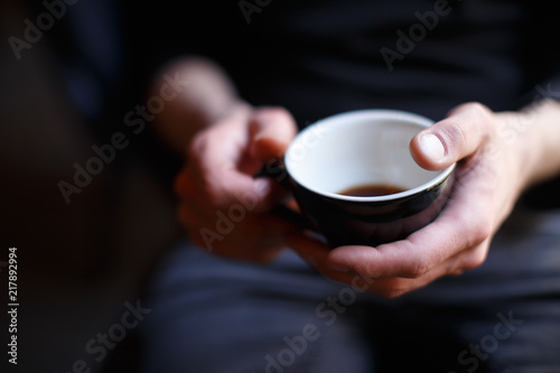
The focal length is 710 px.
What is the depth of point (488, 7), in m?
0.486
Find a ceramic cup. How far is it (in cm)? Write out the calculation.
Location: (362, 166)
Opposite edges: (270, 164), (449, 190)
Size in the image = √((449 - 270)² + (190 - 164)²) = 181 px
True size ≈ 10.0 cm
Distance = focal length · true size / size in the image = 710 · 10.0 / 181 = 39.2 cm
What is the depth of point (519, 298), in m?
0.414
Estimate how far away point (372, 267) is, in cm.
35.0
